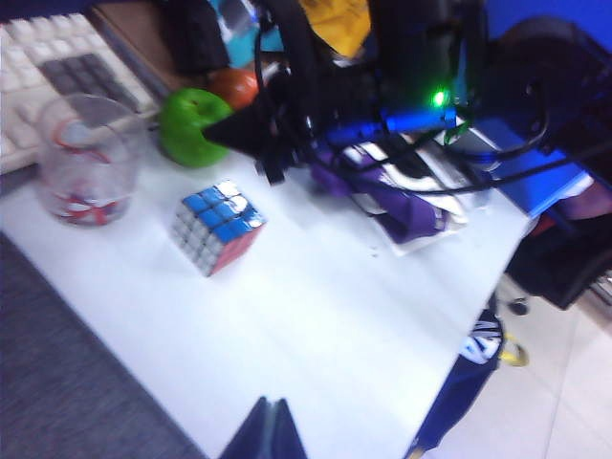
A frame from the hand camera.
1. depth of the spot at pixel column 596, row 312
2094 mm.
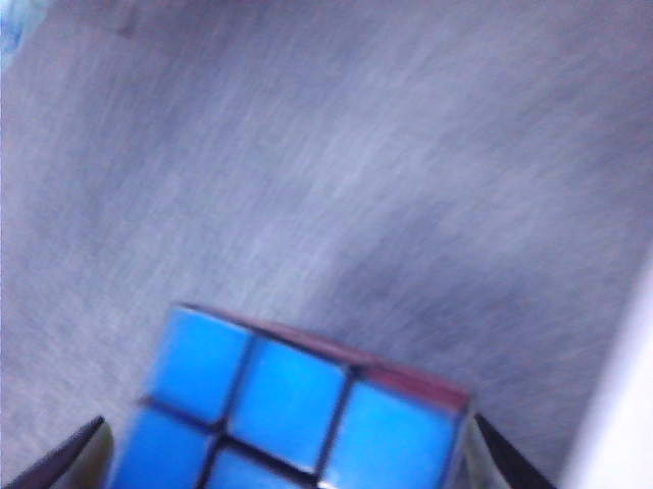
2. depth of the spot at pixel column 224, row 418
79 mm.
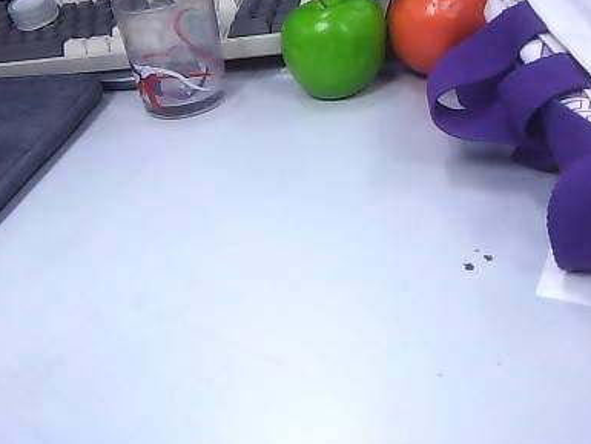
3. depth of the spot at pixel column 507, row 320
315 mm.
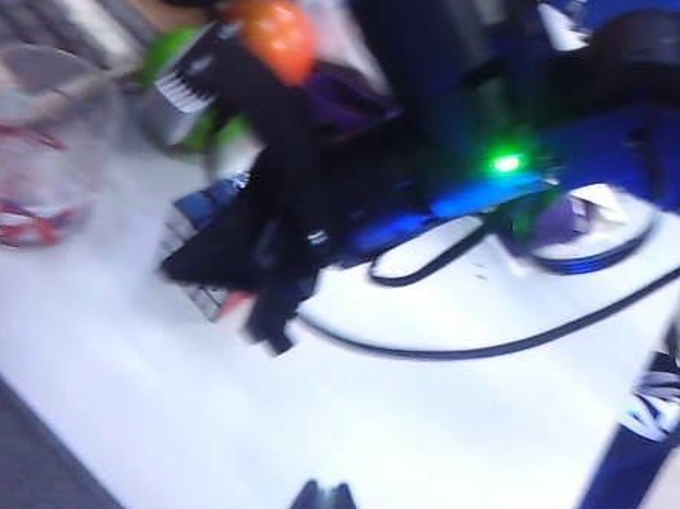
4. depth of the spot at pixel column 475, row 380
475 mm.
